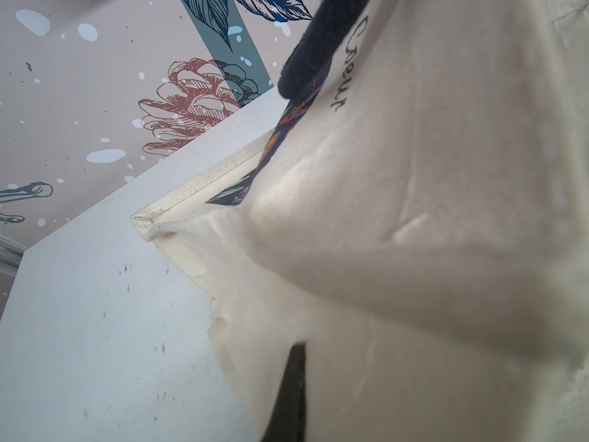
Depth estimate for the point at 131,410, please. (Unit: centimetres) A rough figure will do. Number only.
26
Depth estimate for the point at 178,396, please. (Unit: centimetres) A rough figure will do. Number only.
25
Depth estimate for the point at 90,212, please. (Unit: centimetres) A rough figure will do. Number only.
51
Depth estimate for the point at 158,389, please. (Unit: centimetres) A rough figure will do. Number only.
26
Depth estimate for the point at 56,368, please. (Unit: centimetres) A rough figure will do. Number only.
33
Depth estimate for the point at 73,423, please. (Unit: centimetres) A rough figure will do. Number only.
28
